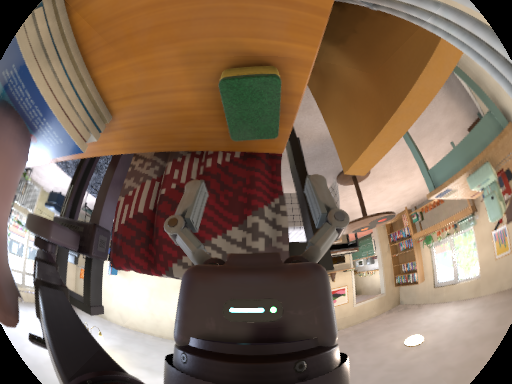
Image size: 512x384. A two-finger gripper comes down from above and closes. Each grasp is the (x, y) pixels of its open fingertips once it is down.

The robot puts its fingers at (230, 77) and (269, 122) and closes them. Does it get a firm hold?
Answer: No

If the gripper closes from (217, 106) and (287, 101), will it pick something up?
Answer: Yes

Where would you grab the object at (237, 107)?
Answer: [[218, 104], [286, 100]]

